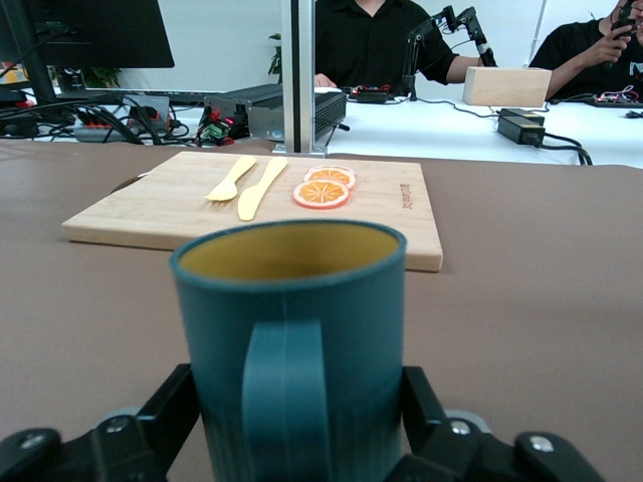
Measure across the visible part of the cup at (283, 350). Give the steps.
Actual span: about 7.1 cm
Edges: (189, 350), (402, 350)
Span in pixels = 402 - 189 = 213 px
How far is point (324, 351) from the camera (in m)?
0.11
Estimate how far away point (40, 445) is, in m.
0.10
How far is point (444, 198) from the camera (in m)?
0.45
